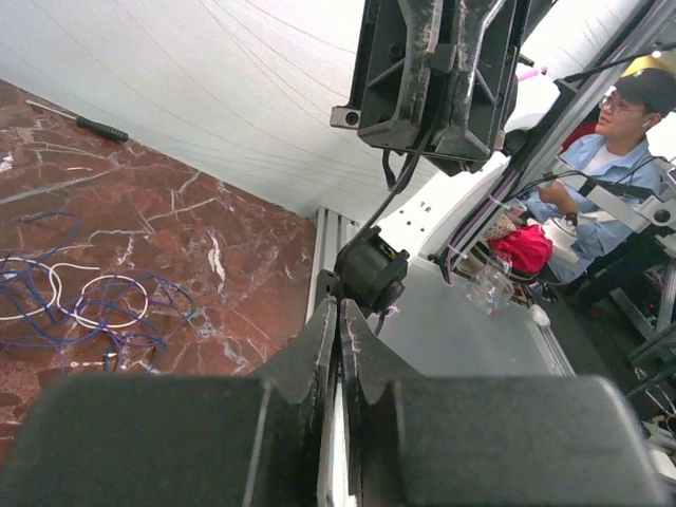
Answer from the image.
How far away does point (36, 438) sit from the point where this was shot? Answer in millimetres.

~31 millimeters

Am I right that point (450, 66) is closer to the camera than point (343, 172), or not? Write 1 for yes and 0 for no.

1

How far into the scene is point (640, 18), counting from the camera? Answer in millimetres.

~627 millimeters

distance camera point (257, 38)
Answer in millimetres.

~654 millimeters

